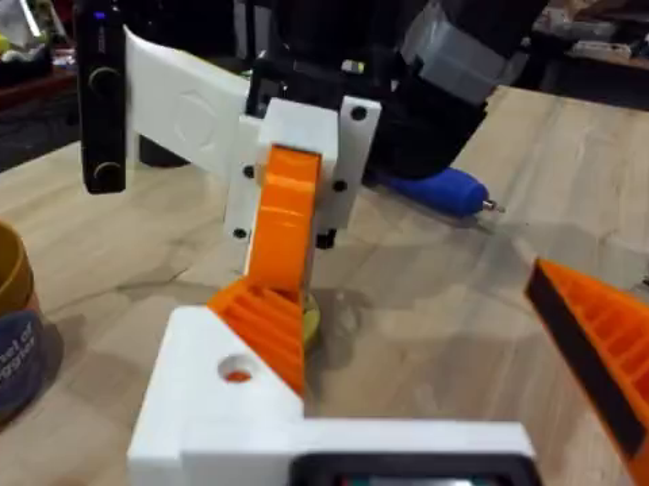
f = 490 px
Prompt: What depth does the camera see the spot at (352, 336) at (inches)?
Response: 15.5 inches

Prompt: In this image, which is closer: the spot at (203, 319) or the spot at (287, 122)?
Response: the spot at (203, 319)

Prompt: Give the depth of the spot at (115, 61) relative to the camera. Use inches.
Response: 11.2 inches

